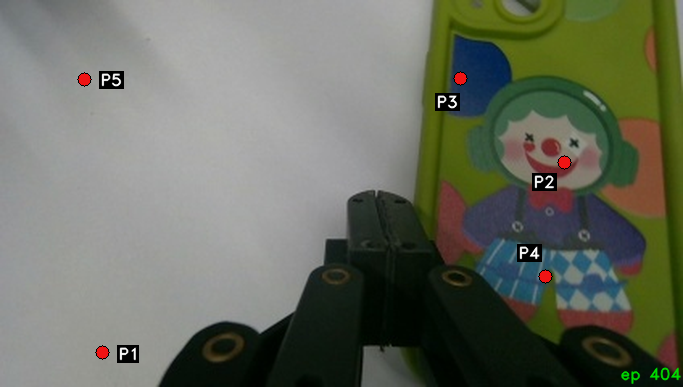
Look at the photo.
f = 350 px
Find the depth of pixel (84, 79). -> 13.8 cm.
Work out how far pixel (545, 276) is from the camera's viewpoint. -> 9.7 cm.
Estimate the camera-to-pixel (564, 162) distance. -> 10.3 cm.
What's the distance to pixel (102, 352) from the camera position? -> 11.2 cm.
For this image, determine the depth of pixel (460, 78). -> 11.2 cm.
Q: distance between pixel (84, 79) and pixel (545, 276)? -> 17.8 cm.
